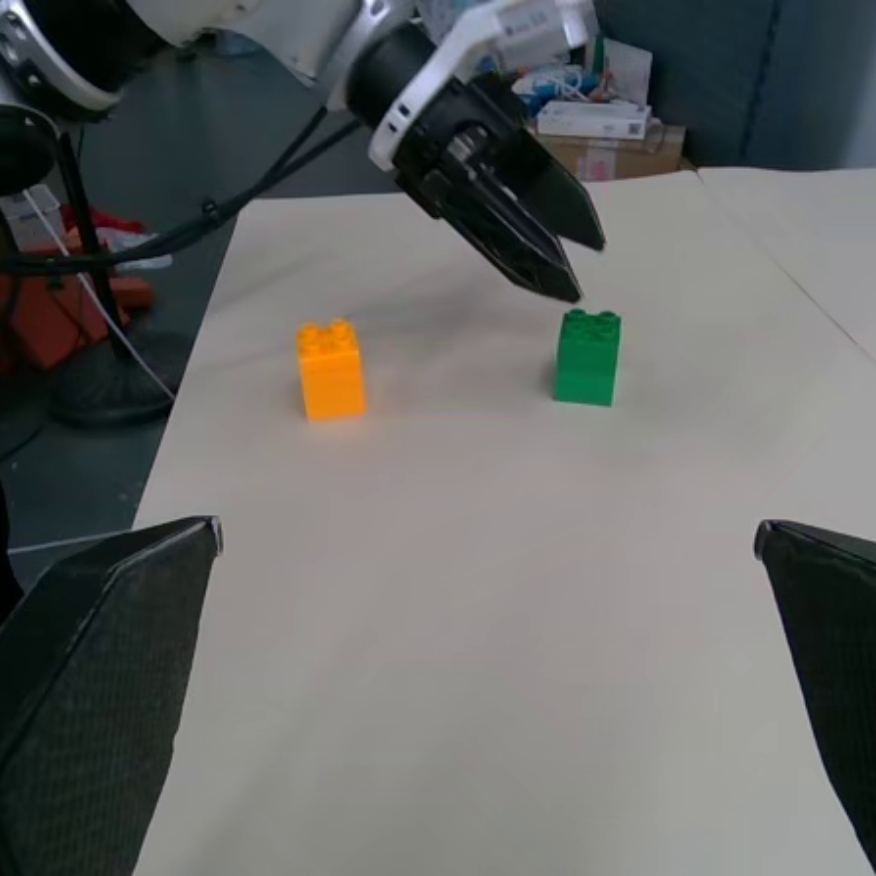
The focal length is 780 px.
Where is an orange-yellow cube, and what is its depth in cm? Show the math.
Pixel: (332, 381)
Edges: (326, 327), (337, 417)
Apparent size = sqrt((337 - 326)^2 + (417 - 327)^2) = 91 px
Physical size ≈ 4.5 cm
Distance from the camera = focal length * physical size / apparent size = 780 * 4.5 / 91 = 38.6 cm
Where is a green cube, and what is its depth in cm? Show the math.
Pixel: (584, 377)
Edges: (582, 402), (592, 316)
Apparent size = sqrt((592 - 582)^2 + (402 - 316)^2) = 87 px
Physical size ≈ 4.3 cm
Distance from the camera = focal length * physical size / apparent size = 780 * 4.3 / 87 = 38.6 cm
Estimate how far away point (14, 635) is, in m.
0.065
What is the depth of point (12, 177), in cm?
34.1
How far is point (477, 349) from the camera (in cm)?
44.0
